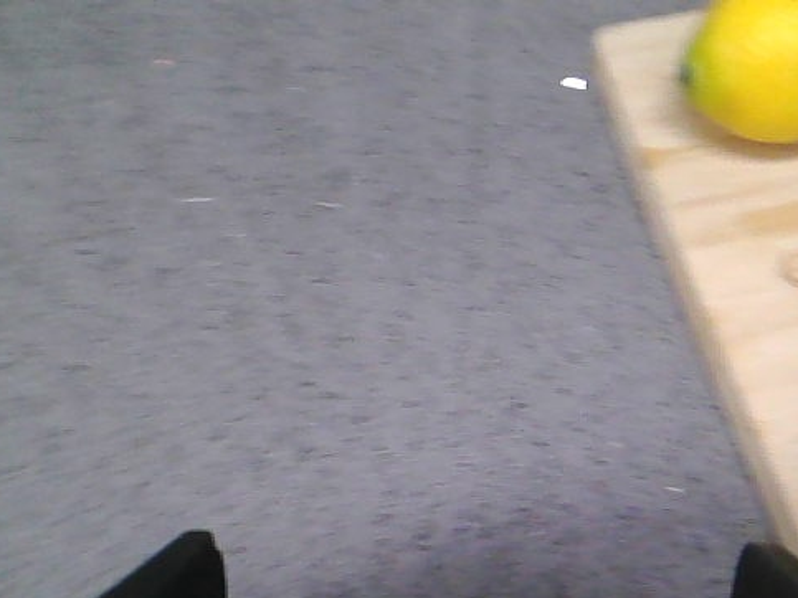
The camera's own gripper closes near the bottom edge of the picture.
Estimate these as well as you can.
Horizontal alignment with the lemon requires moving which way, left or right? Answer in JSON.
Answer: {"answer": "right"}
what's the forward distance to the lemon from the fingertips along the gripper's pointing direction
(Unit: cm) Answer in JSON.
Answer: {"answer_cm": 18.7}
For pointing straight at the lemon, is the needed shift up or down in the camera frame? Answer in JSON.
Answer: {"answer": "up"}
